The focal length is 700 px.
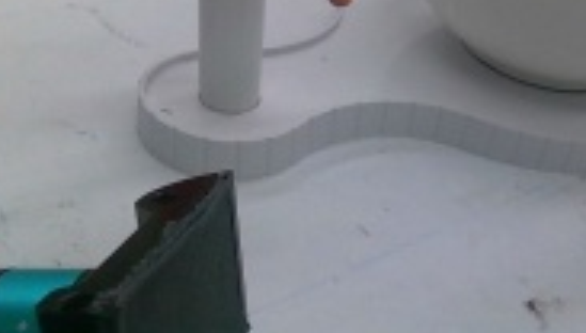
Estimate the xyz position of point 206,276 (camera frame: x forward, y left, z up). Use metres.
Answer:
(0.091, 0.010, -0.014)

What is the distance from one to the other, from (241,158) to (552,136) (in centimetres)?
11.4

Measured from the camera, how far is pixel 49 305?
0.072 meters

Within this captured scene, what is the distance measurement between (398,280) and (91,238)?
3.47 inches

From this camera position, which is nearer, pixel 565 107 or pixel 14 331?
pixel 14 331

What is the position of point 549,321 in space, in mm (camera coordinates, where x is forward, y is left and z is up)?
(195, -76, -46)

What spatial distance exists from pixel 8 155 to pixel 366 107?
117 mm

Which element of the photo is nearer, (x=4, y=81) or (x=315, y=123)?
(x=315, y=123)

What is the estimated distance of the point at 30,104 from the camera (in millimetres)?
259

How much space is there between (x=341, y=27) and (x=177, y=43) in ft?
0.220

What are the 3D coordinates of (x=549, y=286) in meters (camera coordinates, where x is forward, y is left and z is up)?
(0.207, -0.080, -0.038)

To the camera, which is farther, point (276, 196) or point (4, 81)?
point (4, 81)

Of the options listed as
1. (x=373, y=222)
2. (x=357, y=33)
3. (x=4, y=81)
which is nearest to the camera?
(x=373, y=222)

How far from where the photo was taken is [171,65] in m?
0.262

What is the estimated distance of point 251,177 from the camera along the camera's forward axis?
0.775ft

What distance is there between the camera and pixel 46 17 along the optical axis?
1.002ft

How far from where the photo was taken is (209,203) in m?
0.094

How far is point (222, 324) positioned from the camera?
9.5 cm

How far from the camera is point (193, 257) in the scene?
0.088 metres

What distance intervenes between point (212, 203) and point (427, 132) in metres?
0.179

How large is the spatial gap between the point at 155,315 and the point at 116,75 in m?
0.211

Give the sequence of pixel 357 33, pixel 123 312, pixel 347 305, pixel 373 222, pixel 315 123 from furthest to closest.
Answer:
pixel 357 33 → pixel 315 123 → pixel 373 222 → pixel 347 305 → pixel 123 312

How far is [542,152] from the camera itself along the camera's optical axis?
0.824ft
